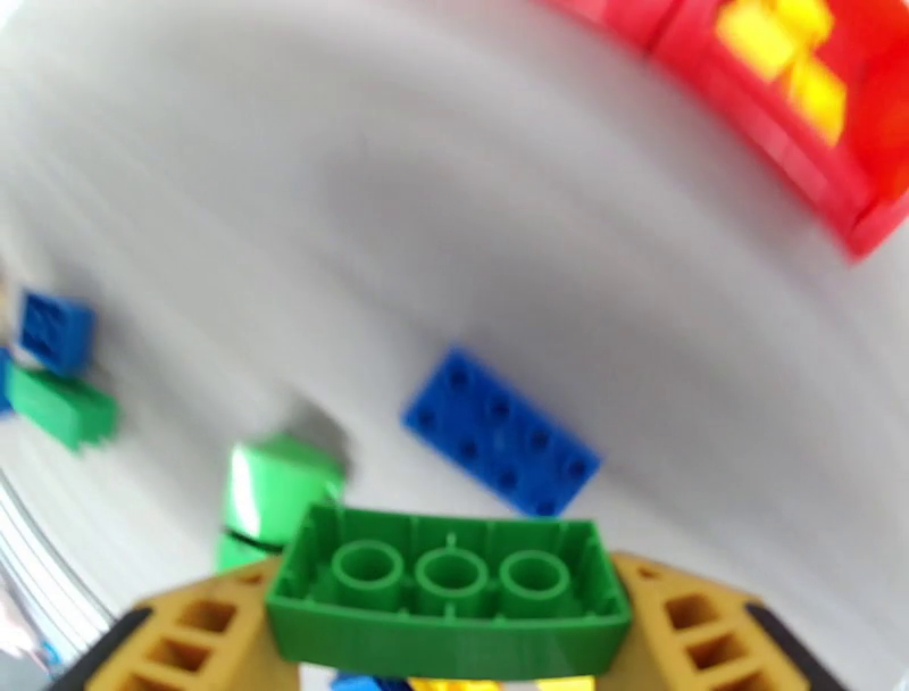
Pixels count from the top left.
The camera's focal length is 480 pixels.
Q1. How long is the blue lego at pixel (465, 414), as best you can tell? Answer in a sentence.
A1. In the real world, the longest dimension of the blue lego at pixel (465, 414) is about 0.061 meters.

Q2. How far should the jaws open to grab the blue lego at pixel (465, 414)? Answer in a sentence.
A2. The estimated width of the blue lego at pixel (465, 414) is 0.029 meters.

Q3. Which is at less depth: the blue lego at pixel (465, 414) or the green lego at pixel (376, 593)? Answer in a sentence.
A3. Comparing the blue lego at pixel (465, 414) with the green lego at pixel (376, 593), the nearer to the camera is the green lego.

